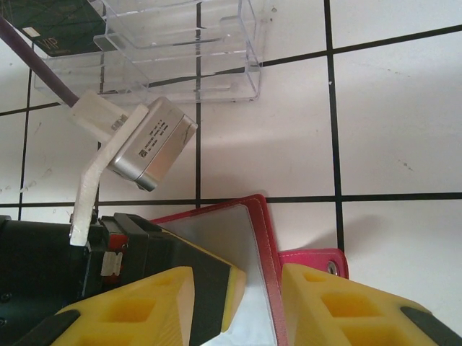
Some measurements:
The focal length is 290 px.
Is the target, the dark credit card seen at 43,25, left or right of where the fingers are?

Left.

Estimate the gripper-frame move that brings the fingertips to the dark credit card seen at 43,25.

15.0 cm left, then 7.9 cm up, then 18.3 cm forward.

